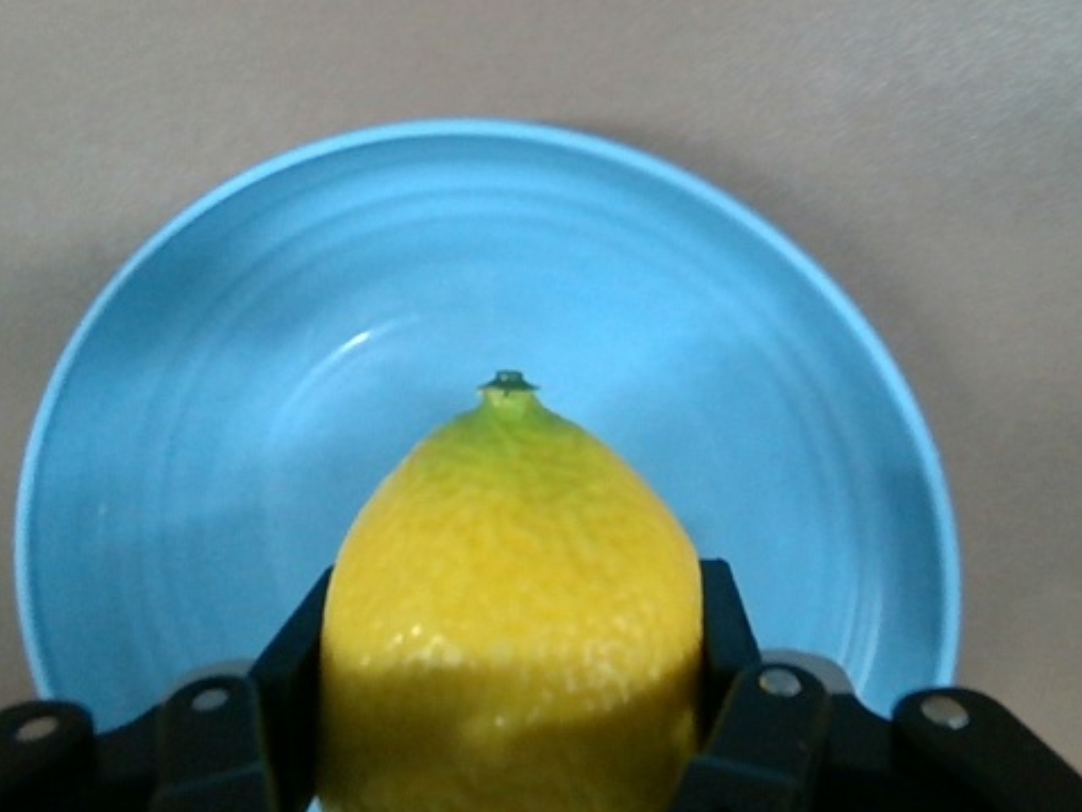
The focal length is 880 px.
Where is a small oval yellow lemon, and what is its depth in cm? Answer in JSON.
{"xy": [511, 624], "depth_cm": 11.0}
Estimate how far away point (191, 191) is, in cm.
20.5
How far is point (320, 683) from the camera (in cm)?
12.6
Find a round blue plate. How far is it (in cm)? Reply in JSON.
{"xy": [193, 409], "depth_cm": 19.8}
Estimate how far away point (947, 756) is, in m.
0.097
